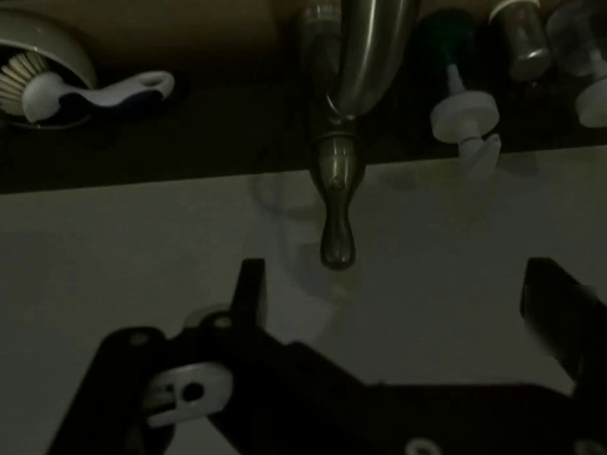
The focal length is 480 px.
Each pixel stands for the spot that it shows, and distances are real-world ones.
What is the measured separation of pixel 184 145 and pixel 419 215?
263 millimetres

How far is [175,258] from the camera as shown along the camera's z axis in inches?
19.28

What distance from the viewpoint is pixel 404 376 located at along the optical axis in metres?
0.43

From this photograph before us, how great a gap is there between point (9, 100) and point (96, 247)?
15.9 cm

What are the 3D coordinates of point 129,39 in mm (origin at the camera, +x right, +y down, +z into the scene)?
(-169, -183, 465)

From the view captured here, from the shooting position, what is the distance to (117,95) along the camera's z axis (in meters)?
0.46

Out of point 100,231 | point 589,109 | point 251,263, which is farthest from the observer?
point 100,231

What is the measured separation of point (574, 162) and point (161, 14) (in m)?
0.44

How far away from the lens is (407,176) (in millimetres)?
511

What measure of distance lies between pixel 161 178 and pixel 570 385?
0.45 meters

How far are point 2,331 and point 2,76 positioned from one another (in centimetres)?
24.2

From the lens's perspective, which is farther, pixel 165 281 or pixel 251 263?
pixel 165 281

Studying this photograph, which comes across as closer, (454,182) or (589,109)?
(589,109)

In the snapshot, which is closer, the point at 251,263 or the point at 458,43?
the point at 251,263

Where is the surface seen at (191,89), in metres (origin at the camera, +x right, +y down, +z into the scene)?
(-0.124, -0.153, 0.530)

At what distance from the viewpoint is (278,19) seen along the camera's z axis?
45.2cm

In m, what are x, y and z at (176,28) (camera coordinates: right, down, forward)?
(-0.122, -0.190, 0.458)

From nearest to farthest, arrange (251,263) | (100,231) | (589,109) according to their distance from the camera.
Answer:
(251,263) → (589,109) → (100,231)

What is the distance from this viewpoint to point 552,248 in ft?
1.54

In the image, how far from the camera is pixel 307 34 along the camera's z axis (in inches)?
16.67

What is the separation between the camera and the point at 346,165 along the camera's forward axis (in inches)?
14.56

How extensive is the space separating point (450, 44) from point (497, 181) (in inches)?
6.09

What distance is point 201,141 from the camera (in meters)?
0.52
